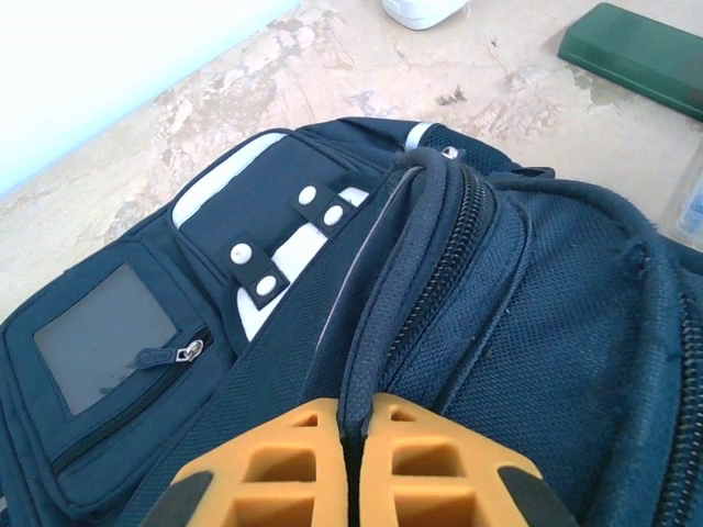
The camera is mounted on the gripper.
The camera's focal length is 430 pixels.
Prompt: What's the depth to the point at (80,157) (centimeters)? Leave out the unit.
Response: 45.6

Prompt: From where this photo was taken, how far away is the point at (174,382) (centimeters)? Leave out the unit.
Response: 26.3

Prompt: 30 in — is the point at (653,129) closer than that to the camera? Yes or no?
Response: Yes.

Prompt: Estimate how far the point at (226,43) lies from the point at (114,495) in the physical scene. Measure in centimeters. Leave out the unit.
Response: 54.9

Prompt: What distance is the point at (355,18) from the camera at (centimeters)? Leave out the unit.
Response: 52.4

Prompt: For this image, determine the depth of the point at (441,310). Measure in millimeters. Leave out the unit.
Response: 107

